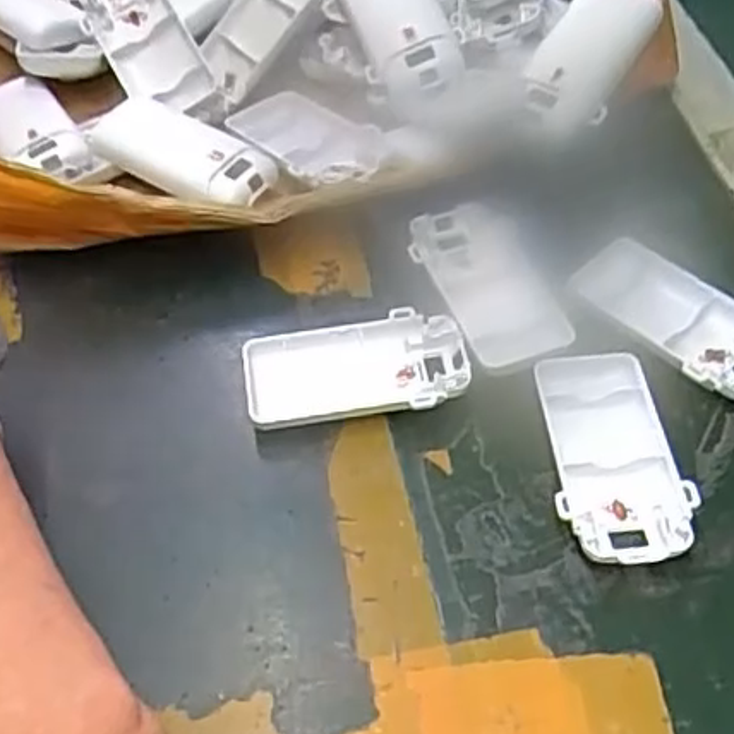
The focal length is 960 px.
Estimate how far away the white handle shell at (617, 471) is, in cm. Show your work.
Endpoints: (603, 354), (638, 565)
Physical size ≈ 8.7 cm
Size in pixels = √((638 − 603)² + (565 − 354)²) = 214 px
Distance from the camera = focal length × physical size ÷ size in pixels = 960 × 8.7 ÷ 214 = 39.0 cm
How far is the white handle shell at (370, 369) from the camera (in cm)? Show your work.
Endpoints: (244, 382), (468, 352)
Physical size ≈ 9.9 cm
Size in pixels = √((468 − 244)² + (382 − 352)²) = 226 px
Distance from the camera = focal length × physical size ÷ size in pixels = 960 × 9.9 ÷ 226 = 42.1 cm
